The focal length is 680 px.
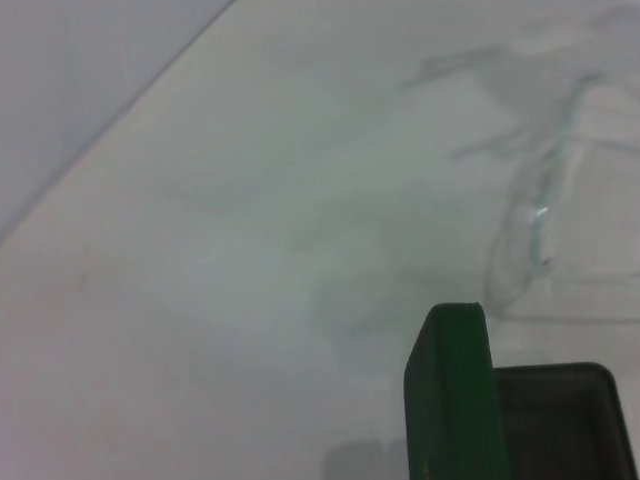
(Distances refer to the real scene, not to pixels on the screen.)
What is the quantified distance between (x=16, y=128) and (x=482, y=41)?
1.078ft

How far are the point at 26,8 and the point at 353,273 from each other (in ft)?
0.786

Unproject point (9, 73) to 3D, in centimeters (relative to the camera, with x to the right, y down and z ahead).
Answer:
(-17.8, -9.5, 39.2)

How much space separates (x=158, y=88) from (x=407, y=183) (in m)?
0.211

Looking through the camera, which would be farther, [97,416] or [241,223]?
[241,223]

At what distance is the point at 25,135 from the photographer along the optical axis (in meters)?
0.418

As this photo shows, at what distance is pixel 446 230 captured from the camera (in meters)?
0.407

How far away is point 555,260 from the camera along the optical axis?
1.263 ft

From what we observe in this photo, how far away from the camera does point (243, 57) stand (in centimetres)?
52.8

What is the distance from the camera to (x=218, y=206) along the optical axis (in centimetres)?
44.0

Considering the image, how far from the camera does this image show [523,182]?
42.1cm

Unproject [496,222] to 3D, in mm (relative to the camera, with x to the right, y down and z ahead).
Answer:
(105, -10, 406)

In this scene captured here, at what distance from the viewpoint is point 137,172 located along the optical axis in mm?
466

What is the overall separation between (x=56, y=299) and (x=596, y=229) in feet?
1.056

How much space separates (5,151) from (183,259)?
12.3 centimetres

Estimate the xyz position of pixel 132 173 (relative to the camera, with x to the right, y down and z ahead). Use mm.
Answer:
(-128, -45, 465)

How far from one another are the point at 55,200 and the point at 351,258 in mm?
206

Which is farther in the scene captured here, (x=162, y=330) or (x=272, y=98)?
(x=272, y=98)

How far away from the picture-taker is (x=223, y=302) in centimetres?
39.6

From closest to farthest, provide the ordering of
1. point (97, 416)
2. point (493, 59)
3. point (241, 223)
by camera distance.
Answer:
point (97, 416) < point (241, 223) < point (493, 59)

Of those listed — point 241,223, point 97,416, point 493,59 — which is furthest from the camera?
point 493,59

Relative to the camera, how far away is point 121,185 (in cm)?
46.1
